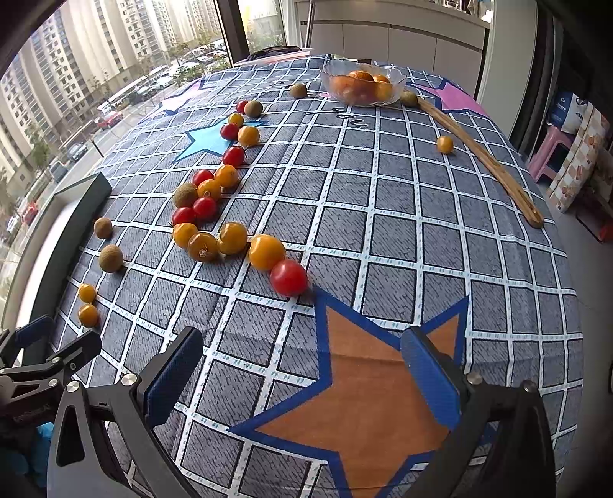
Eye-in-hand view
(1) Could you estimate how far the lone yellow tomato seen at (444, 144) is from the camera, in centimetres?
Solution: Seen from the camera, the lone yellow tomato seen at (444, 144) lies at a depth of 19.3 cm.
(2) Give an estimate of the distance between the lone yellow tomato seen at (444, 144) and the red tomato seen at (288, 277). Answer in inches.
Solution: The estimated distance from the red tomato seen at (288, 277) to the lone yellow tomato seen at (444, 144) is 8.5 in.
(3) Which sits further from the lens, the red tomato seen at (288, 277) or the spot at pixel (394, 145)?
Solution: Of the spot at pixel (394, 145) and the red tomato seen at (288, 277), the one farther from the camera is the spot at pixel (394, 145).
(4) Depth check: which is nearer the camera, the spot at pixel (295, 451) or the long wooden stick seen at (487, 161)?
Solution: The nearer to the camera, of the spot at pixel (295, 451) and the long wooden stick seen at (487, 161), is the spot at pixel (295, 451).
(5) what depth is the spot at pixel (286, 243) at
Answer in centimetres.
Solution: From the lens, the spot at pixel (286, 243) is about 16.5 cm away.
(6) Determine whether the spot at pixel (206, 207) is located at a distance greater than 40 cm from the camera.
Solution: Nope.
